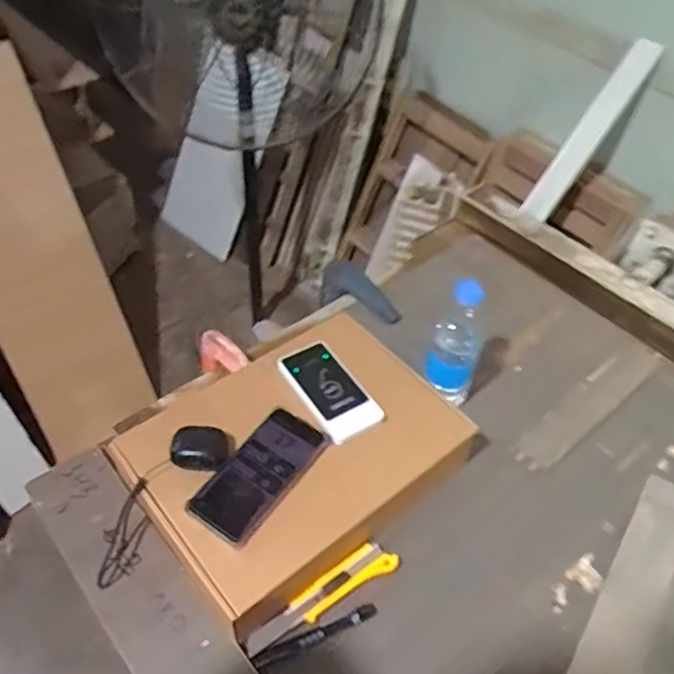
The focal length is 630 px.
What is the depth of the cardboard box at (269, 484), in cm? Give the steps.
Edge pixels: (176, 554), (391, 352)
Real span across the view ~ 36.3 cm
Apparent span = sqrt((391 - 176)**2 + (554 - 352)**2) = 295 px
Distance from the camera = focal length * real span / apparent span = 630 * 36.3 / 295 = 77.5 cm
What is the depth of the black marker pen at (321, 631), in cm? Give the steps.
Edge pixels: (253, 665), (376, 606)
Real span across the view ~ 14.5 cm
Apparent span = sqrt((376 - 253)**2 + (665 - 606)**2) = 136 px
Distance from the camera = focal length * real span / apparent span = 630 * 14.5 / 136 = 67.2 cm
